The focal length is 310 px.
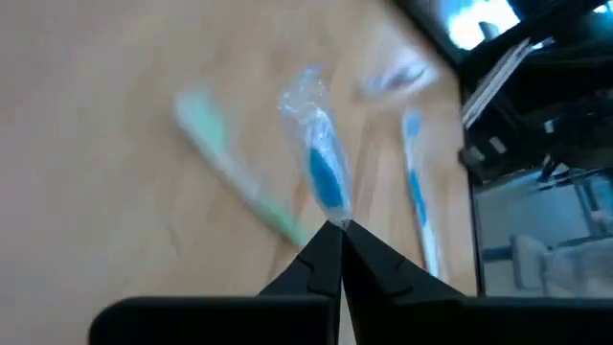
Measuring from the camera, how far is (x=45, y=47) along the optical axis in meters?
0.147

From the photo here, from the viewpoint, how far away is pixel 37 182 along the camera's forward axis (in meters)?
0.126

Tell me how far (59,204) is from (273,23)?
0.707 ft

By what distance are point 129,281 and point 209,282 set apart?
3.5cm

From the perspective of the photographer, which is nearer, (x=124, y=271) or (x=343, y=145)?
(x=124, y=271)

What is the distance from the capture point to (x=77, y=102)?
14.7 centimetres

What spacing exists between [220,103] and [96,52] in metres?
0.070

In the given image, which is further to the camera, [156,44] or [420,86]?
[420,86]

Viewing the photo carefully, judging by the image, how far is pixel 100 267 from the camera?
0.128 m

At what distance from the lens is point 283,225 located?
0.634ft

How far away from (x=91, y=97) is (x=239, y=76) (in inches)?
3.76

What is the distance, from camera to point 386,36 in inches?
16.51

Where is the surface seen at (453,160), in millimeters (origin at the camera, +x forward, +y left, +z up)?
(399, -187, 19)

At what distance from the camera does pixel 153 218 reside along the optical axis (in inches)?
5.83

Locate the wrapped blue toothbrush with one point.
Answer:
(324,182)

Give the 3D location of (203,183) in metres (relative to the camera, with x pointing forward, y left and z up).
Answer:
(0.171, 0.058, -0.004)

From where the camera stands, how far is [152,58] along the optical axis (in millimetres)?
181

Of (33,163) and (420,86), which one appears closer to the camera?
(33,163)
